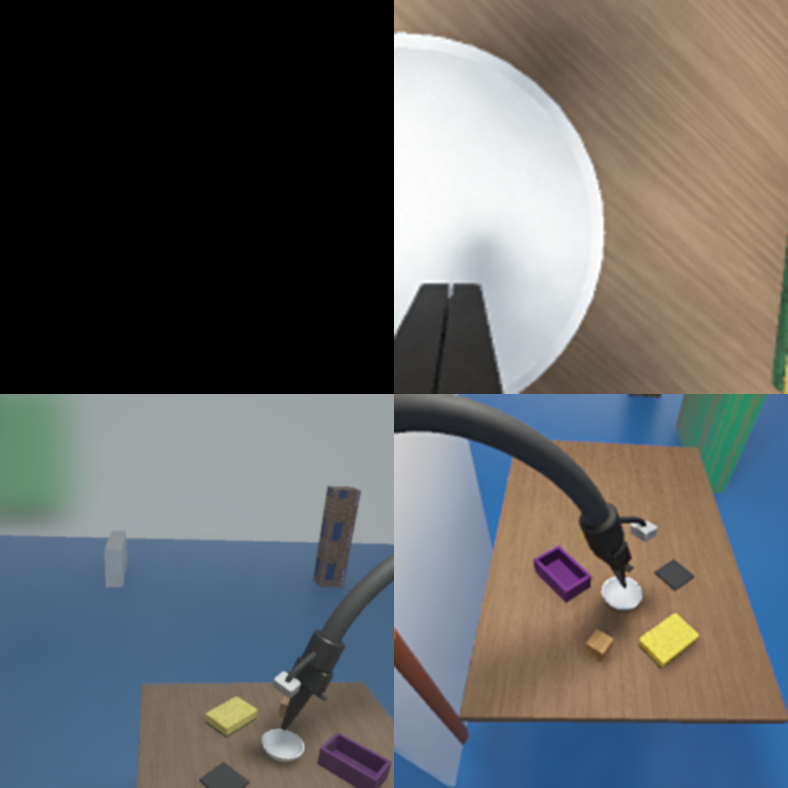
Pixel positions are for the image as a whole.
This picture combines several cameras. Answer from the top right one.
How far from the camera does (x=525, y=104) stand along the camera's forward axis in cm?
16.9

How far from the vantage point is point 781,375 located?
0.223m

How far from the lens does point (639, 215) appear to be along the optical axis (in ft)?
0.684

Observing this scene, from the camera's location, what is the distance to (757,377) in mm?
228
